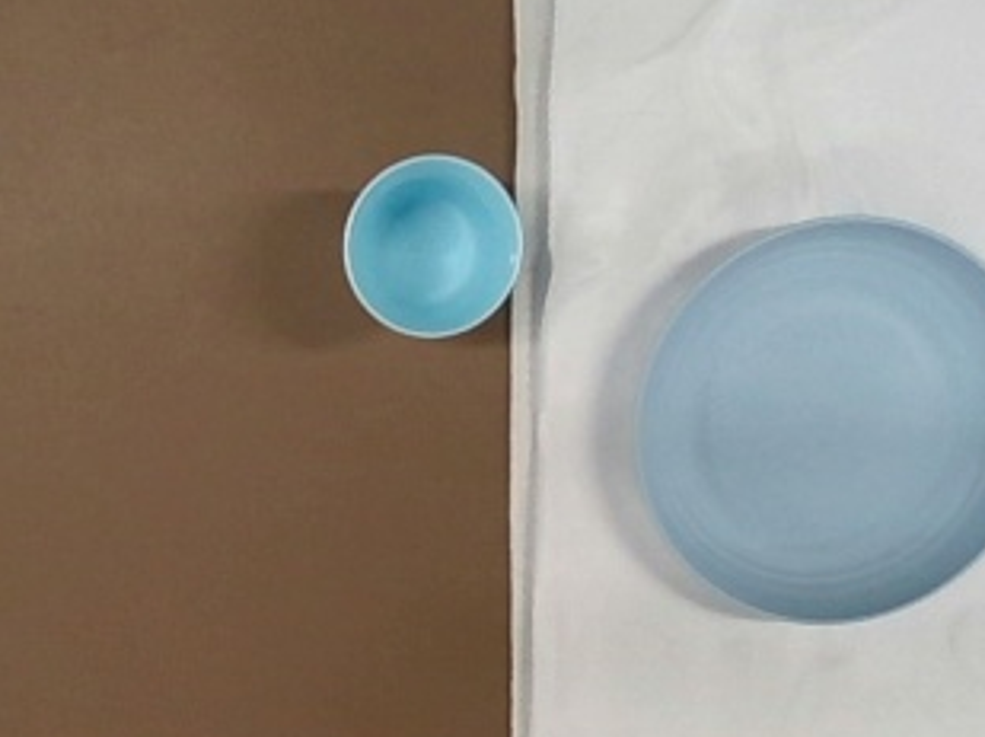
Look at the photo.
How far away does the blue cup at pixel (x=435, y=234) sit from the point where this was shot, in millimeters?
593 millimeters
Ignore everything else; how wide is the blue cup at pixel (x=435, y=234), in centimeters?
8.1 centimeters
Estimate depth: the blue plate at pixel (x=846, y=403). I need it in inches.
24.1 inches
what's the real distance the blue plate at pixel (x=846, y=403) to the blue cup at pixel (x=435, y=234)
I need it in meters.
0.222 meters
